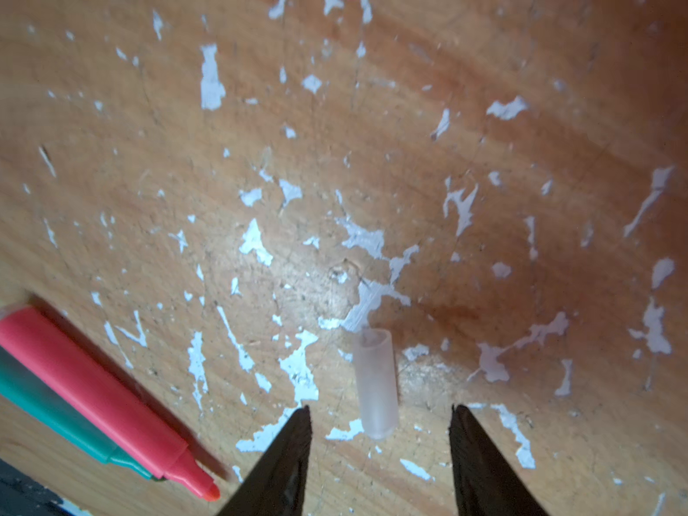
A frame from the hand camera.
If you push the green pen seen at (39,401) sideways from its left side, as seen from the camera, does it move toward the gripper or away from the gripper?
toward the gripper
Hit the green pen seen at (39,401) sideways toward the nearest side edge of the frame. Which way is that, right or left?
left
